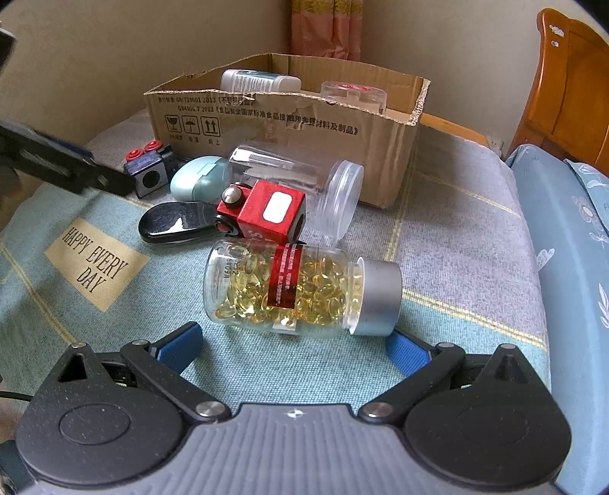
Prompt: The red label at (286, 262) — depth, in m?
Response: I'd estimate 0.130m.

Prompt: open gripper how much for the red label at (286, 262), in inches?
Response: I'd estimate 0.5in.

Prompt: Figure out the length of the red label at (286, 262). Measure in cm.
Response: About 3.0cm.

